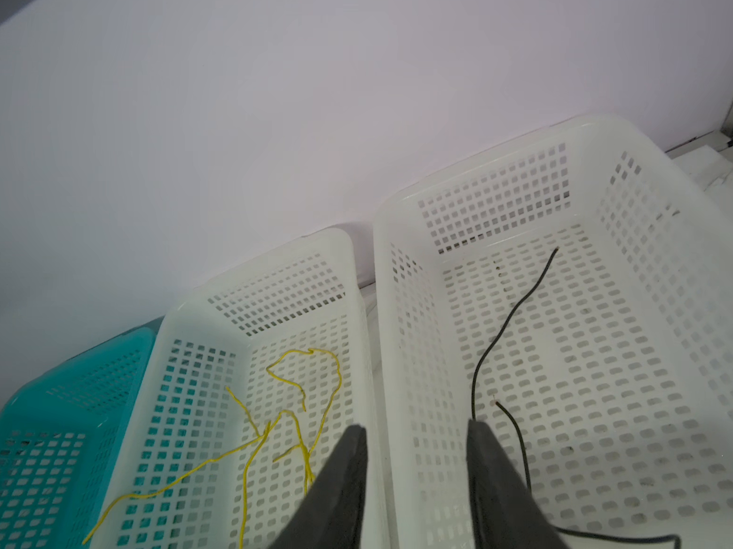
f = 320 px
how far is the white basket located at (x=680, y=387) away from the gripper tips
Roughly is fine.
Roughly 0.28 meters.

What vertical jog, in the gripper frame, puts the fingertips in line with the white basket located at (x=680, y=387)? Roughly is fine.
Down 0.12 meters.

